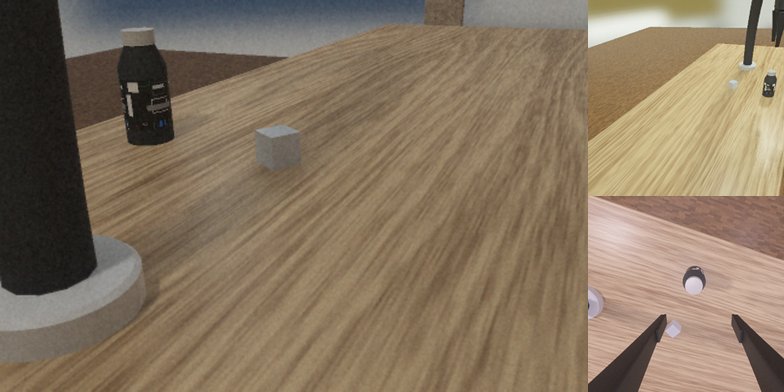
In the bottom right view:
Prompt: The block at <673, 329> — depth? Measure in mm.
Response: 353 mm

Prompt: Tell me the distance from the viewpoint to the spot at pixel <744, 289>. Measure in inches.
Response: 13.3 in

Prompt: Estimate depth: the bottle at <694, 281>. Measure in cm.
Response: 23.3 cm

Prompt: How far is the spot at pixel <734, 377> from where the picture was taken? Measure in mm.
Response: 427 mm

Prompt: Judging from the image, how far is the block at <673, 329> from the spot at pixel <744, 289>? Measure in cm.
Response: 20.4 cm

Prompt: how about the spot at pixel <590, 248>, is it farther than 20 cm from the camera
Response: yes

